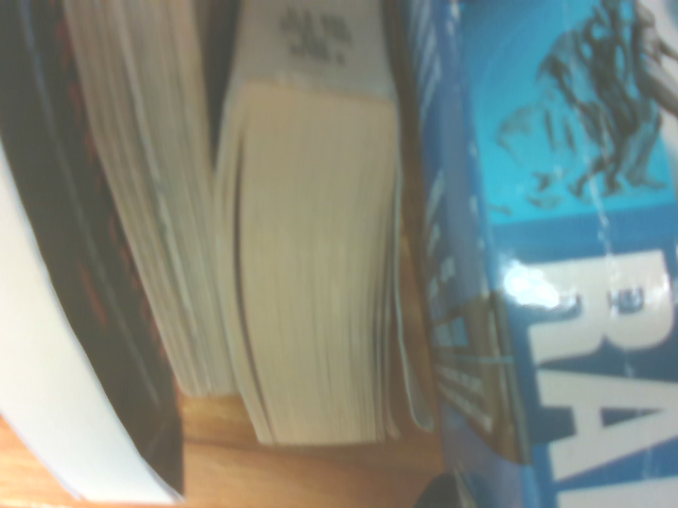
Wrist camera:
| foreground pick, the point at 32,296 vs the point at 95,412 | the point at 32,296 |
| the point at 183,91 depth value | 8.9 cm |
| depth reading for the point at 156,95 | 8.9 cm |
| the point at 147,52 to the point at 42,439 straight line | 6.7 cm |
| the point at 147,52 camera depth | 8.4 cm |
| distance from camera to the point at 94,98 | 8.9 cm |
